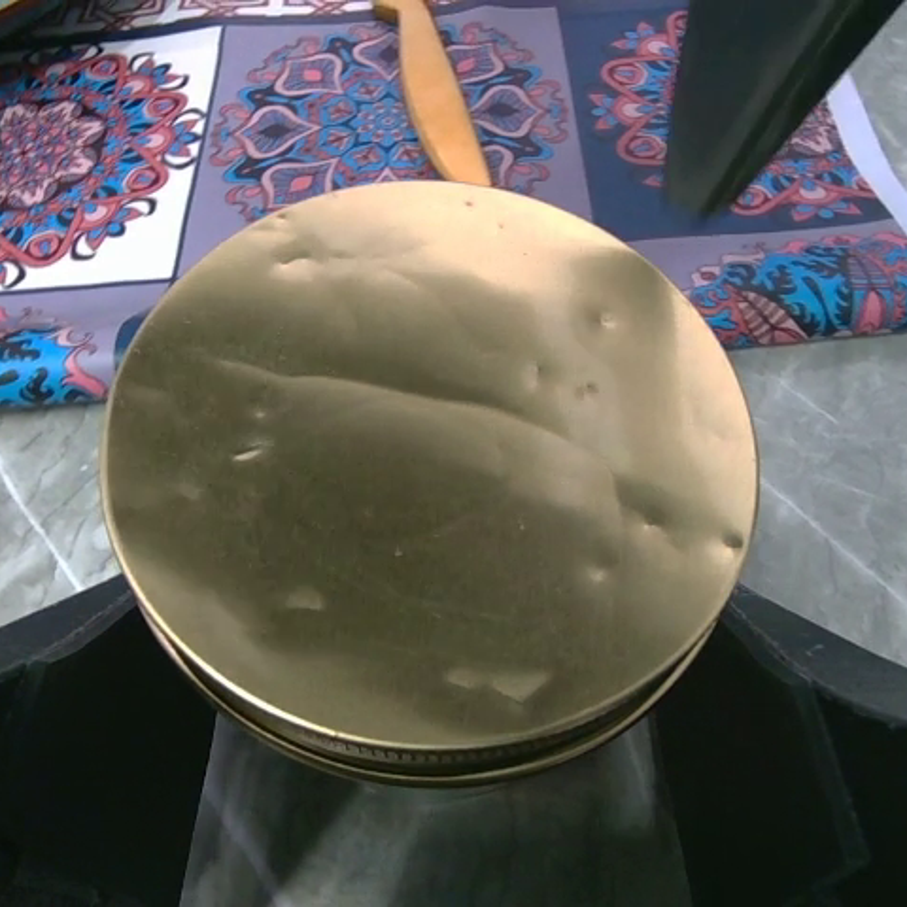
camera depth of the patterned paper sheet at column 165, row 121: 23.3 cm
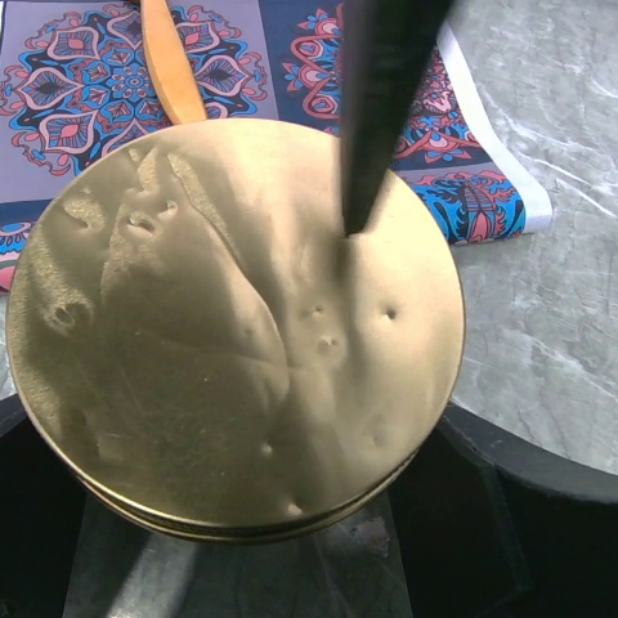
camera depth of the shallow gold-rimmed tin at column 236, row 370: 8.4 cm
